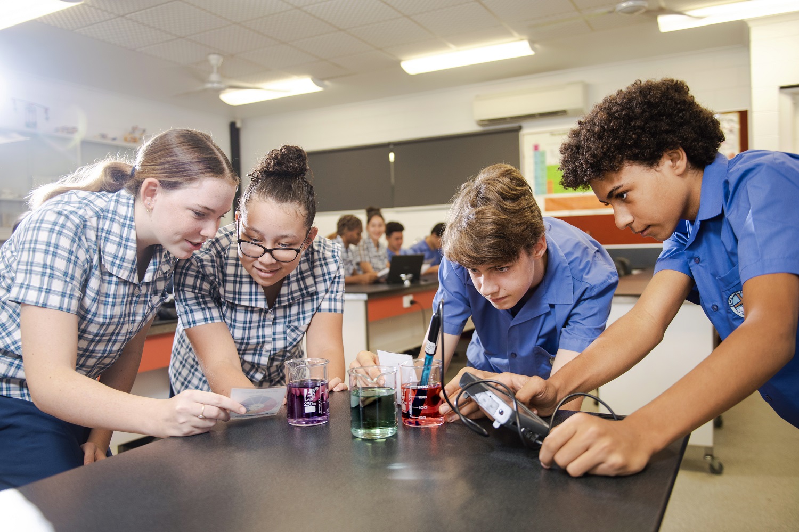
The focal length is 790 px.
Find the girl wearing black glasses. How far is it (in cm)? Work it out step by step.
Location: (260, 287)
Edge pixels: (225, 393), (306, 156)
Apparent size = √((306 - 225)² + (393 - 156)²) = 250 px
Actual size ≈ 49.0 cm
Depth = focal length · actual size / apparent size = 790 · 49.0 / 250 = 154.8 cm
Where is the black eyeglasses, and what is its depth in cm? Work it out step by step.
Location: (272, 252)
Edge pixels: (239, 248), (300, 251)
Apparent size = √((300 - 239)² + (251 - 248)²) = 61 px
Actual size ≈ 11.4 cm
Depth = focal length · actual size / apparent size = 790 · 11.4 / 61 = 147.6 cm
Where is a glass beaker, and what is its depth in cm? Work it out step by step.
Location: (420, 394)
Edge pixels: (418, 359), (423, 426)
Apparent size = √((423 - 418)² + (426 - 359)²) = 67 px
Actual size ≈ 10.0 cm
Depth = focal length · actual size / apparent size = 790 · 10.0 / 67 = 117.9 cm
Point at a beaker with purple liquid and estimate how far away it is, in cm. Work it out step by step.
Location: (307, 391)
Edge pixels: (306, 359), (308, 425)
Apparent size = √((308 - 306)² + (425 - 359)²) = 66 px
Actual size ≈ 10.1 cm
Depth = focal length · actual size / apparent size = 790 · 10.1 / 66 = 120.9 cm
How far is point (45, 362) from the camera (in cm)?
116.7
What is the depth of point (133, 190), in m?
1.375
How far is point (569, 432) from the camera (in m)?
0.973
